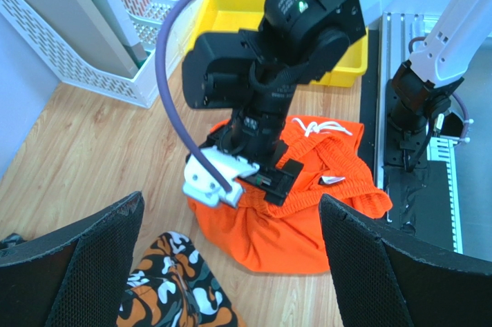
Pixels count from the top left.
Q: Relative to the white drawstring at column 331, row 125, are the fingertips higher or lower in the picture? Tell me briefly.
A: The fingertips are lower in the picture.
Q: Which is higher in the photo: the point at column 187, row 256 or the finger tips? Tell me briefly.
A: The finger tips are higher in the photo.
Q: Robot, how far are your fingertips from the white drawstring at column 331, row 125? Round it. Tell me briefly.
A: 44 centimeters.
